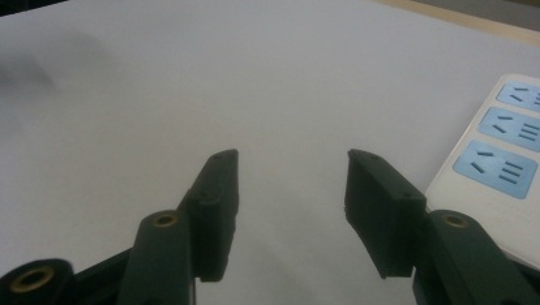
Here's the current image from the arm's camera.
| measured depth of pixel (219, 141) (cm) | 22.0 |
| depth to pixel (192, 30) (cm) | 34.9 |
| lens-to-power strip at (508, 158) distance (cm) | 15.7 |
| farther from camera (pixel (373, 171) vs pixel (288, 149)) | pixel (288, 149) |
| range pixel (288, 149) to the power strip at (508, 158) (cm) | 13.1 |
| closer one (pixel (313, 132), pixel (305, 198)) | pixel (305, 198) |
